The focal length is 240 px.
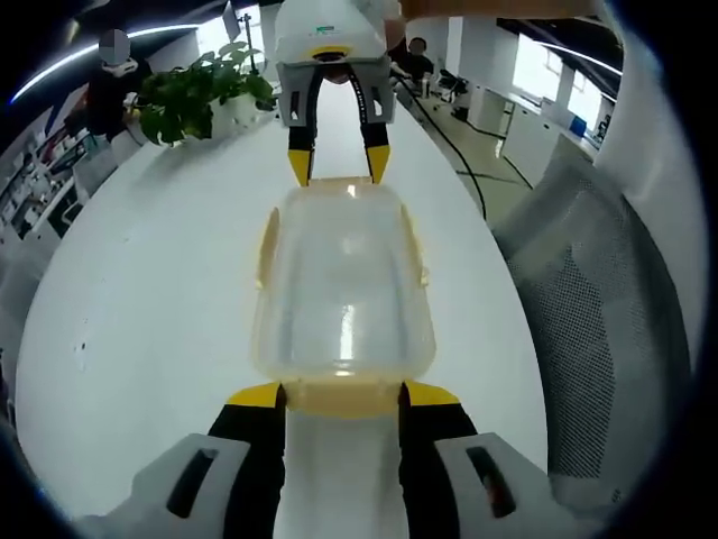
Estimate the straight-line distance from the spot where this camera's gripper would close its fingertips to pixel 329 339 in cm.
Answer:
5.7

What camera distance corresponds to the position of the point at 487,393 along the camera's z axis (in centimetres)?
16.7

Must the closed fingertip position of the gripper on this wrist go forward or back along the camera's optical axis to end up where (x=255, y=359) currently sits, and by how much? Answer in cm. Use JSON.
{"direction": "forward", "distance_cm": 5.7}

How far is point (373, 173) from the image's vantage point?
210 mm

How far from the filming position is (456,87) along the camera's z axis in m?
2.679

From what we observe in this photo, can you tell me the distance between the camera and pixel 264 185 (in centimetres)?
34.9

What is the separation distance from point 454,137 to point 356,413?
318.2cm

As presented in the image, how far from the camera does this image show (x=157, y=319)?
0.206m

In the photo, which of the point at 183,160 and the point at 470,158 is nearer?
the point at 183,160

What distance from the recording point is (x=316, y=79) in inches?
6.04

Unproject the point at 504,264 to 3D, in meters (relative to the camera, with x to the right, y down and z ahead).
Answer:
(0.189, -0.010, 0.256)

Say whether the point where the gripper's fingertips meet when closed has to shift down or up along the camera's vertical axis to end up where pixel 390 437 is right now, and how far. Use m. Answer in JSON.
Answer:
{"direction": "down", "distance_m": 0.077}

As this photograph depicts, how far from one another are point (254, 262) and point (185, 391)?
161mm

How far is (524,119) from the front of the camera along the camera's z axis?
1.712 m

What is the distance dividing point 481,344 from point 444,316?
1.87 inches

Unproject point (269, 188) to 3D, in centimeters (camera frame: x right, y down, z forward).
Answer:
(-13.2, -13.3, 34.3)

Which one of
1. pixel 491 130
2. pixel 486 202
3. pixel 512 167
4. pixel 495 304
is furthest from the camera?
pixel 491 130

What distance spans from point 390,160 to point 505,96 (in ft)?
10.677

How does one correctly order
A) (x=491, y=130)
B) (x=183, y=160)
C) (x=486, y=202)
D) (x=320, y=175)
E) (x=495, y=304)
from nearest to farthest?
(x=495, y=304) → (x=320, y=175) → (x=183, y=160) → (x=486, y=202) → (x=491, y=130)

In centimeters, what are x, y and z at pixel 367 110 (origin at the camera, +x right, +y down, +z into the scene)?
(1.2, -13.9, 17.1)

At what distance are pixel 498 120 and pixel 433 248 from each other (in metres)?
3.703

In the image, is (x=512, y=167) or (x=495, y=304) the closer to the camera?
(x=495, y=304)

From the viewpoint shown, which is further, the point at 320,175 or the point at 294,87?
the point at 320,175

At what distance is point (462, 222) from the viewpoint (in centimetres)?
29.9

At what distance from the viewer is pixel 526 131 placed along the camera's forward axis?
1.755m

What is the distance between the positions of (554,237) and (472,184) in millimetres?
1882

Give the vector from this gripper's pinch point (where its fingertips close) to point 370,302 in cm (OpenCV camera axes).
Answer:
(1.7, -2.6, 6.9)
